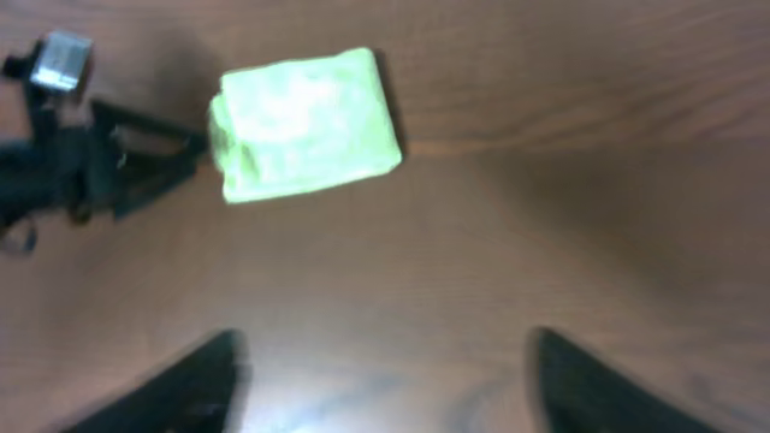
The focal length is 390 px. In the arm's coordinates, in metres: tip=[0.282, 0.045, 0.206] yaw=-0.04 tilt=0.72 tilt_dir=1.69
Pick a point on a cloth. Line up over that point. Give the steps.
Cloth: pixel (301, 125)
Spot straight below the gripper: (421, 337)
Error right in the picture ≈ -0.090 m
Error up in the picture ≈ 0.164 m
Picture right, in the arm's axes = (cos(yaw), sin(yaw)) = (cos(-0.04), sin(-0.04)) = (0.999, -0.040)
Picture up, in the arm's axes = (-sin(yaw), cos(yaw)) = (0.040, 0.999)
Move = error right × picture right + error up × picture up = -0.090 × (0.999, -0.040) + 0.164 × (0.040, 0.999) = (-0.083, 0.167) m
New position = tip + move = (0.282, 0.045) + (-0.083, 0.167) = (0.199, 0.212) m
Length of the move = √((-0.083)² + 0.167²) = 0.186 m
Lined up before moving (within 0.02 m)? 0.186 ≥ 0.02, so no
